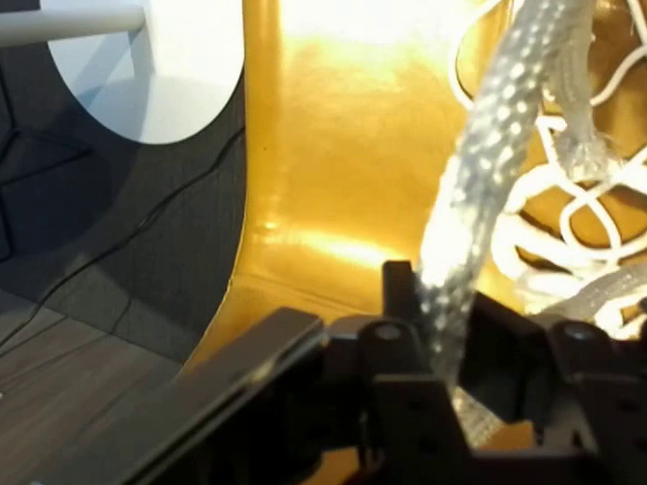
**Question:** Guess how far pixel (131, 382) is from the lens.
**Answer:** About 5.7 feet from the camera.

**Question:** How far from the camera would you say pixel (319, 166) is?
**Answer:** It's about 1.9 feet away.

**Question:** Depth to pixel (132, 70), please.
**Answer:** Roughly 5.1 feet from the viewpoint.

